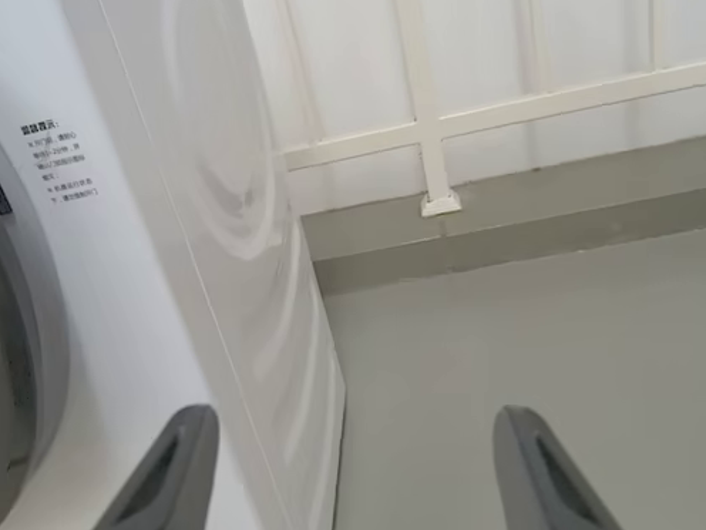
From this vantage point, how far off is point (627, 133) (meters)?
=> 1.485 m
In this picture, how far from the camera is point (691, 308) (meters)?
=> 1.034 m
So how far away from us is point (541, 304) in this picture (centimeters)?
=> 115.1 cm
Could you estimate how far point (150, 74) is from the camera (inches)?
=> 19.0 in
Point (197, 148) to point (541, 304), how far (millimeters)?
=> 755 mm
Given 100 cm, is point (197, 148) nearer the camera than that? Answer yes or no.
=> yes
